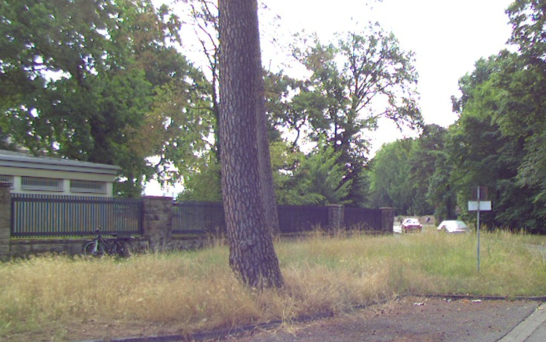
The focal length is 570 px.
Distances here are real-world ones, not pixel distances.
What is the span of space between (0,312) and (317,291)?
14.8ft

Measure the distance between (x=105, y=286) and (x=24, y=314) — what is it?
1450 millimetres

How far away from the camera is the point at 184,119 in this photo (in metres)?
27.4

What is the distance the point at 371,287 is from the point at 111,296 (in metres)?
4.47

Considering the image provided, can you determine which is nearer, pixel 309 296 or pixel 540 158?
pixel 309 296

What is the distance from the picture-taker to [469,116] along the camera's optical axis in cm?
4981

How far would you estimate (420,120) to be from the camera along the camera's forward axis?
205 feet

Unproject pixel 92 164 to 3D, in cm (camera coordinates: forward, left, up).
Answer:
(2902, 902, 27)

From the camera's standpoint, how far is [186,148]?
24.7 meters

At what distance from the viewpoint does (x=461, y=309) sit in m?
9.47

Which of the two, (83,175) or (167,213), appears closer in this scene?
(167,213)

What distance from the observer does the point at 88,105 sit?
30.2 m

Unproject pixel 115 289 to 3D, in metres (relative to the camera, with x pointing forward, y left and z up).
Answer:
(8.79, 2.43, -1.77)

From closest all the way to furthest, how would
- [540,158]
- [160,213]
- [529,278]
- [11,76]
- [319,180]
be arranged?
[529,278]
[160,213]
[11,76]
[319,180]
[540,158]

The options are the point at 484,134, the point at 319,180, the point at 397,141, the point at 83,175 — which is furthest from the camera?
the point at 397,141

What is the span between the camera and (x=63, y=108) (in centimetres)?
2959

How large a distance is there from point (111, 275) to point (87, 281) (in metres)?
1.25

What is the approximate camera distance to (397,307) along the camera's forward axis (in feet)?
31.1

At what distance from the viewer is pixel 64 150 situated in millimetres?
34156

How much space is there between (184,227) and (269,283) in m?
13.7

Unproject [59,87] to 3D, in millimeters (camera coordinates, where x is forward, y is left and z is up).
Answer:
(30453, 11032, 4121)

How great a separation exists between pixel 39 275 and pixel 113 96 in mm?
25884
